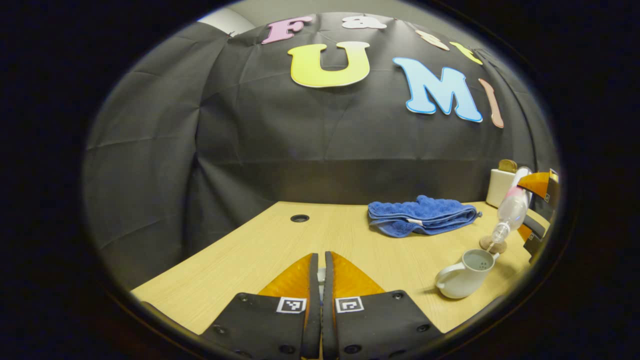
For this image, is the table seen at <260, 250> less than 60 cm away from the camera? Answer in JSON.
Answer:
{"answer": true}
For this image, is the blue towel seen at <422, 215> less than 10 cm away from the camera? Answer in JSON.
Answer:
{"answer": false}
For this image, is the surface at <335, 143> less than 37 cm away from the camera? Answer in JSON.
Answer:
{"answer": false}
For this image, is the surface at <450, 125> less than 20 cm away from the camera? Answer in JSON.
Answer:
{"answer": false}
